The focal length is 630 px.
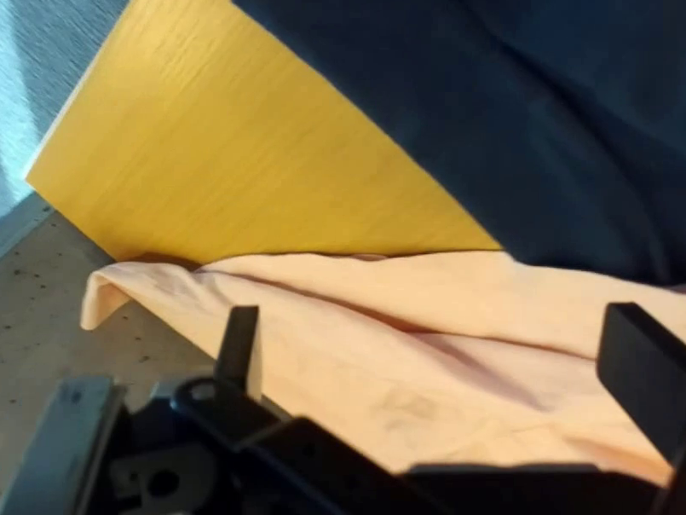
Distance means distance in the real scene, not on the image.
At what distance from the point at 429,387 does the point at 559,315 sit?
8.1 cm

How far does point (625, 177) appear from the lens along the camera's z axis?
10.19 inches

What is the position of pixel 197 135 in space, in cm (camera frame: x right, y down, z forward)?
(-7.7, -6.4, 32.9)

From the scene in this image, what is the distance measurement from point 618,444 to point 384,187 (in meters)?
0.178

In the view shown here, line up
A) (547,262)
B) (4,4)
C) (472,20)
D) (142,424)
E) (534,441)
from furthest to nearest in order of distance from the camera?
(4,4), (534,441), (547,262), (472,20), (142,424)

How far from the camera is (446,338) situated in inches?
13.40

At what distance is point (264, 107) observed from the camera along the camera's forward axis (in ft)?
0.998

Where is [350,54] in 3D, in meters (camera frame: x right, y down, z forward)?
(0.003, -0.083, 0.257)

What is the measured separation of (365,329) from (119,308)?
176 millimetres

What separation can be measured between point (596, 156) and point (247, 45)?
6.29 inches

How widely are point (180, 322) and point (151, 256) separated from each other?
1.87 inches

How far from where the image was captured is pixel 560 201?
10.83 inches

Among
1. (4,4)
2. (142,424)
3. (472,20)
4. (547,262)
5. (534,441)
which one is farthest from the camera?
(4,4)

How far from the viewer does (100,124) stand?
13.66 inches

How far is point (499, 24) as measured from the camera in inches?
9.20

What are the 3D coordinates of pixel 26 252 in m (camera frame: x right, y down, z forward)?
(-0.202, -0.003, 0.392)

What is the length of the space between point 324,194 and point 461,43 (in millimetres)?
109

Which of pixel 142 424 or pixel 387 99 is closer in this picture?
pixel 142 424

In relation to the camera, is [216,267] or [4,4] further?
[4,4]

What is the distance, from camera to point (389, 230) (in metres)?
0.327

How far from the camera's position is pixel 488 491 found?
0.295 feet

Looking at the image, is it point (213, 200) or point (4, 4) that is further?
point (4, 4)

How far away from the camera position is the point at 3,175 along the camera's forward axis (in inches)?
65.80
